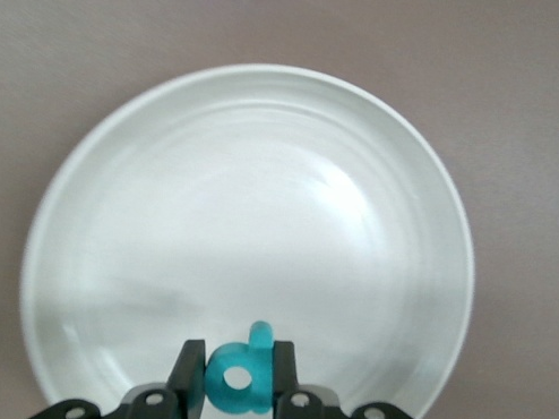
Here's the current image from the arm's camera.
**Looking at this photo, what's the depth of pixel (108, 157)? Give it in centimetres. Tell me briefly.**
Around 17.8 centimeters.

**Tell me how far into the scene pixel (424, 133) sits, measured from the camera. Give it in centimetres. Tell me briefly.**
Somewhere near 22.3 centimeters.

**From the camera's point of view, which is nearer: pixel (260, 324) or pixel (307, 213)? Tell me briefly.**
Pixel (260, 324) sits closer.

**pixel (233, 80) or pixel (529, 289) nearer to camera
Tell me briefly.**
Pixel (233, 80) is closer to the camera.

